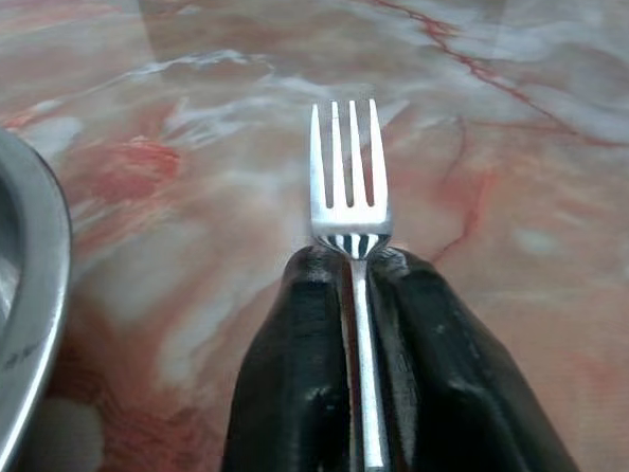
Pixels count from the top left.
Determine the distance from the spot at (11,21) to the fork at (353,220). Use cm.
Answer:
33.3
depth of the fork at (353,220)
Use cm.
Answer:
13.3
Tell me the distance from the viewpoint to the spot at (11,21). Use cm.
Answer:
31.0
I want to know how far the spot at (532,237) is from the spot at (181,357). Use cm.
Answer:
10.8
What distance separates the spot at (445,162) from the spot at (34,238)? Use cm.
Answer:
13.4
